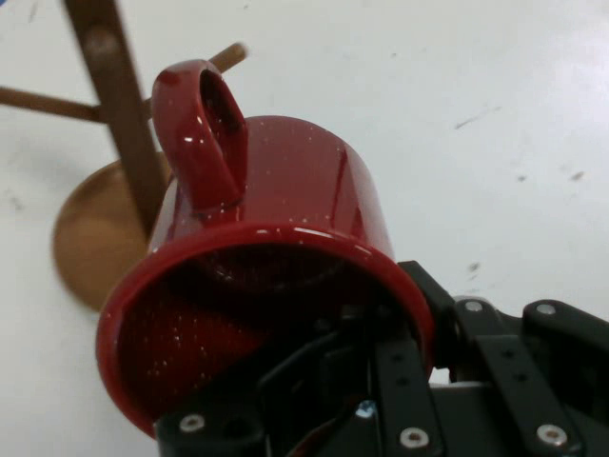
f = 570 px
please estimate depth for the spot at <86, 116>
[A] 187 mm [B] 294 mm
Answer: B
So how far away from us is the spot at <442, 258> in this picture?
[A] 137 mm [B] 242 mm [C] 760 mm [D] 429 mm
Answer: D
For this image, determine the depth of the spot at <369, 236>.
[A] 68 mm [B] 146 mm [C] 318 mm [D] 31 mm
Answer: B
